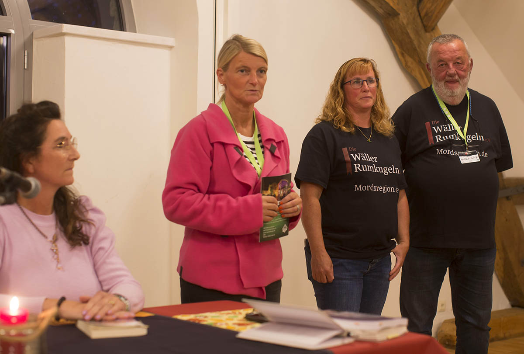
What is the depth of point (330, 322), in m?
1.281
